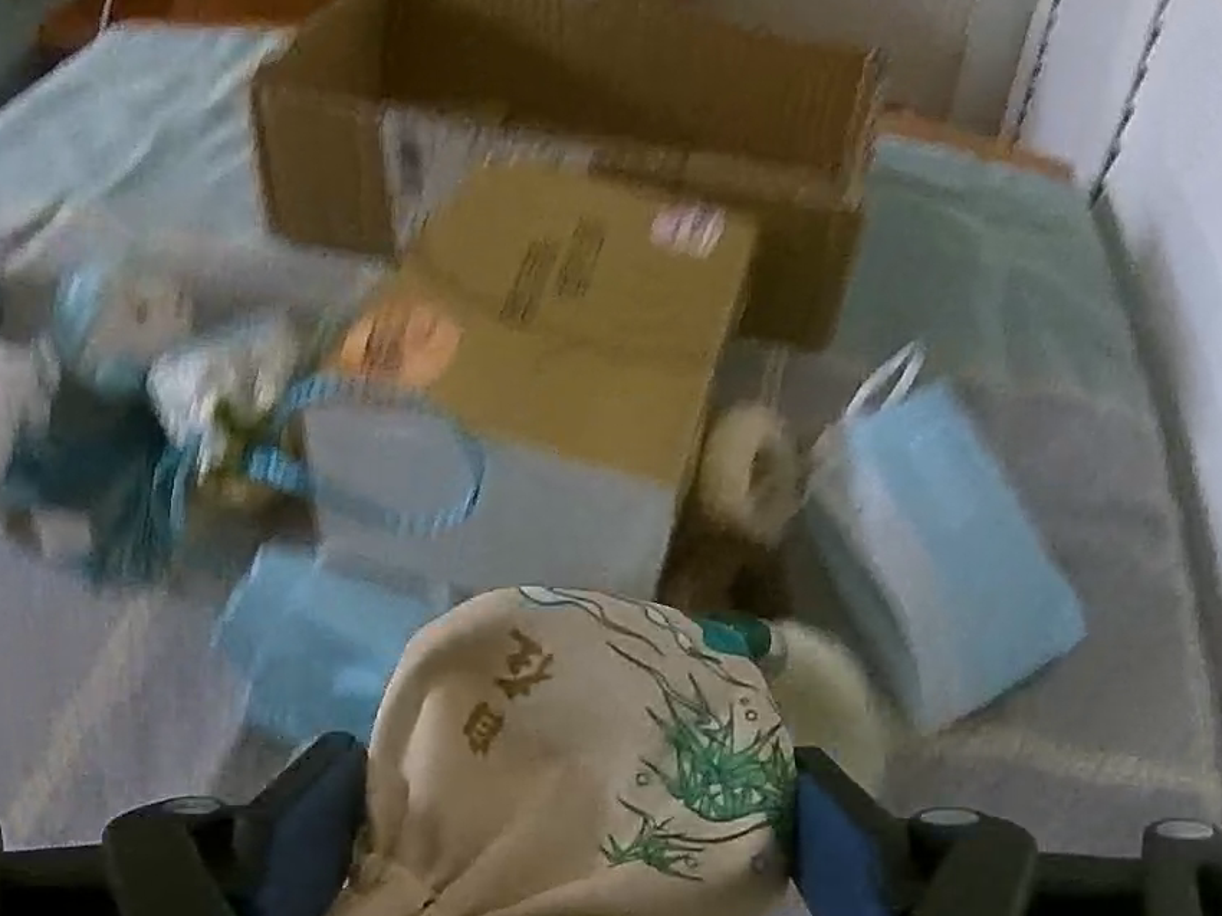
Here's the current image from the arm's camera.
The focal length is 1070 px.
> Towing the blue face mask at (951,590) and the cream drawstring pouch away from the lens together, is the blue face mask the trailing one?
no
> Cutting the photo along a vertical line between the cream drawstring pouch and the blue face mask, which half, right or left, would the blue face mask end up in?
right
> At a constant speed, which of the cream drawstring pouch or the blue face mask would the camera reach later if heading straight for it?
the blue face mask
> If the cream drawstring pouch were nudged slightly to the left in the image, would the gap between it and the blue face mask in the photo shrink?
no
